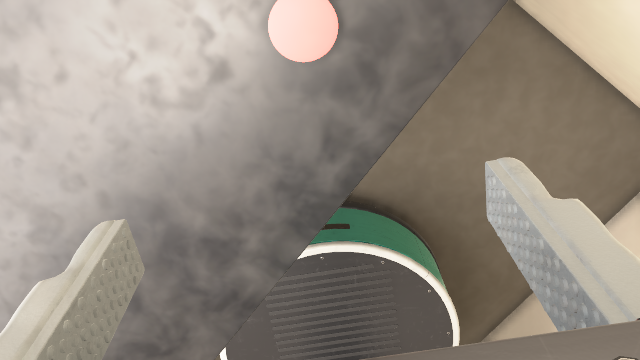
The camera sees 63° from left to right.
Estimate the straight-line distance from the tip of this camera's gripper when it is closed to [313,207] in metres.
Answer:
0.382

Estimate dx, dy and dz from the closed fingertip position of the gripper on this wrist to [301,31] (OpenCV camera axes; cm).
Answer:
(-1.3, -14.3, 29.9)

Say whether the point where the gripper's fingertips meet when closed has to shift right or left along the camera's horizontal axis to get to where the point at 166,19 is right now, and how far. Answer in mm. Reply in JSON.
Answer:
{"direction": "left", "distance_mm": 132}

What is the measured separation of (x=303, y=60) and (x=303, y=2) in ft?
0.164

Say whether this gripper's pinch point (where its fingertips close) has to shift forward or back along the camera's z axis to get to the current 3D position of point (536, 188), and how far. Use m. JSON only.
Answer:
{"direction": "back", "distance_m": 0.028}

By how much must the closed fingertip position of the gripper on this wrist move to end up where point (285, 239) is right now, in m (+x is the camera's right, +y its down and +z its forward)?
(-0.033, 0.052, 0.397)

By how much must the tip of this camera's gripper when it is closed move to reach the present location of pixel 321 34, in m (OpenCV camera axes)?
(0.005, -0.141, 0.300)

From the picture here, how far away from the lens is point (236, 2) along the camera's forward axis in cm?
45.9

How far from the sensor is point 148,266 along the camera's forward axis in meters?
0.571

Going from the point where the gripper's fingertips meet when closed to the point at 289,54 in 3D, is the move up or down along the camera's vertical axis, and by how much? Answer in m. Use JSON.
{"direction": "up", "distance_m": 0.125}

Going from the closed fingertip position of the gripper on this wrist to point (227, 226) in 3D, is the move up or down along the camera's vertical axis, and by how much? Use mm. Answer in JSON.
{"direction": "down", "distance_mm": 37}

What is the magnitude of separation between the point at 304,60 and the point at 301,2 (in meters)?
0.050

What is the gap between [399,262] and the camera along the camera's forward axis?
115.1 centimetres

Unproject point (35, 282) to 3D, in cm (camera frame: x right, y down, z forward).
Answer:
(-31.3, 11.3, 57.6)

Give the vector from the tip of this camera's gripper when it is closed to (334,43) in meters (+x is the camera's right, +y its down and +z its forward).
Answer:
(0.017, -0.136, 0.312)

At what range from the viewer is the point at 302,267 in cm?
115.0

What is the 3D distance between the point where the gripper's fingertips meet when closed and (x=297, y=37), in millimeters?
332

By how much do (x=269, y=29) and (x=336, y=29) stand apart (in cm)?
5.9

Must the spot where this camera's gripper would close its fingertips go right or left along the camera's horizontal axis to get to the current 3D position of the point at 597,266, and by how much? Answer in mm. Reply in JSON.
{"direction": "right", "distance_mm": 59}

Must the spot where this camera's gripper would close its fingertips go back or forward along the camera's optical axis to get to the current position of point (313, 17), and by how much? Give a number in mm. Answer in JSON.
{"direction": "forward", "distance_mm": 294}
